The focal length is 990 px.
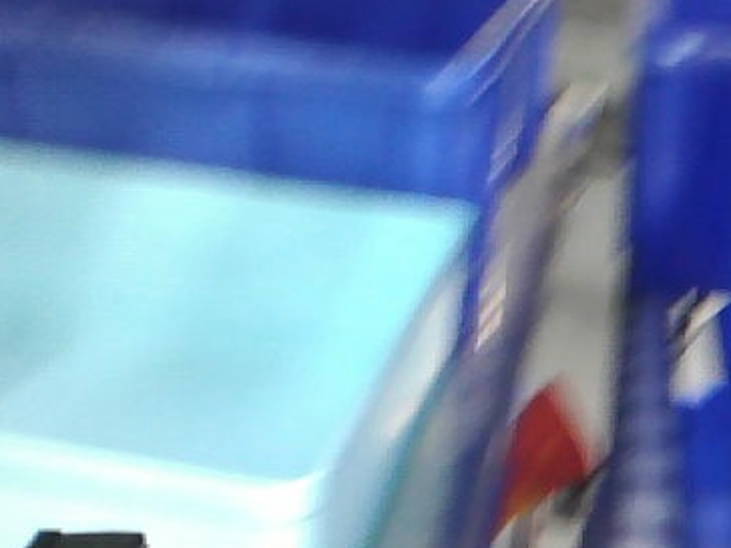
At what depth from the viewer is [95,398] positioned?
50.3cm

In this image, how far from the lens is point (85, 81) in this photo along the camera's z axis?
1.698 feet

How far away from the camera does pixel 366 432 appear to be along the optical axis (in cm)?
34.0

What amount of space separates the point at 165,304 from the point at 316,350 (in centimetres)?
7.6

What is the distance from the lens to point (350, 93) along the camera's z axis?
48.1 centimetres

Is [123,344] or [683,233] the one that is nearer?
[123,344]

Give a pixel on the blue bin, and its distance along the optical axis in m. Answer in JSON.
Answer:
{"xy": [95, 332], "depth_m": 0.531}

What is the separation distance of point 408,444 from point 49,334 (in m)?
0.209

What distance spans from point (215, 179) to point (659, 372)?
0.265 meters

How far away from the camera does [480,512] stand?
0.409m

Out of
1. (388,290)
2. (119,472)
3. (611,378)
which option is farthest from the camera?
(611,378)

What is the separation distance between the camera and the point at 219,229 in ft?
1.542

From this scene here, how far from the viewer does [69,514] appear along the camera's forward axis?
0.967 feet

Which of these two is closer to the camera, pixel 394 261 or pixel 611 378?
pixel 394 261

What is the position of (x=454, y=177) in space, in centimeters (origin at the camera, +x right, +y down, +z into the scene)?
(4.4, -4.8, 49.3)

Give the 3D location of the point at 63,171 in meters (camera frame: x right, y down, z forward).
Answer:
(-0.151, -0.051, 0.526)

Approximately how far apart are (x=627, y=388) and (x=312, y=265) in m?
0.203

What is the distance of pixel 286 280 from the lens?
0.468 meters
